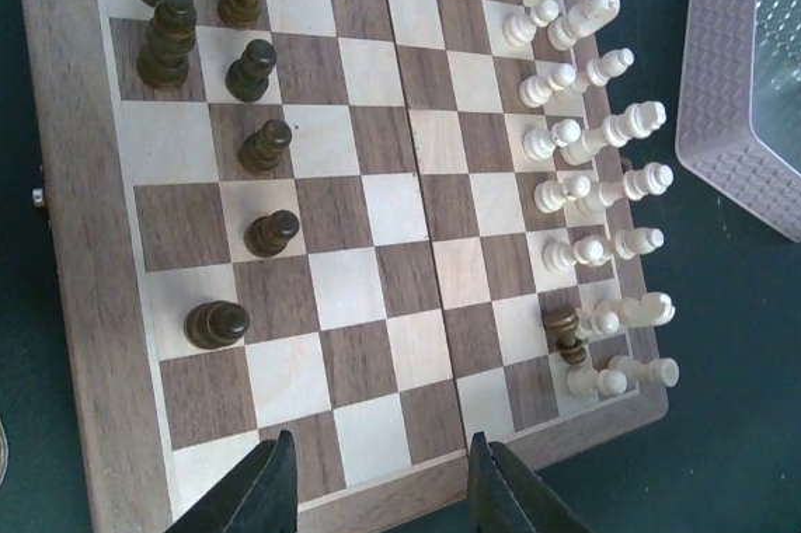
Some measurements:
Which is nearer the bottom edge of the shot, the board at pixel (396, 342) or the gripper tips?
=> The gripper tips.
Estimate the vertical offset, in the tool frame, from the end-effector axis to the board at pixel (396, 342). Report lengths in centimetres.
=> down: 5.1
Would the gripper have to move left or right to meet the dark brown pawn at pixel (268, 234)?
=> left
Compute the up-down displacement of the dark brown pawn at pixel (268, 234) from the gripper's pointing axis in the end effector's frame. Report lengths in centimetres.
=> up: 0.4
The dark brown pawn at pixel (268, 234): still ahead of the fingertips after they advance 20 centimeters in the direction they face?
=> Nope.
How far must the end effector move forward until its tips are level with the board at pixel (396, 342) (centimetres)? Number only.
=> 12.4
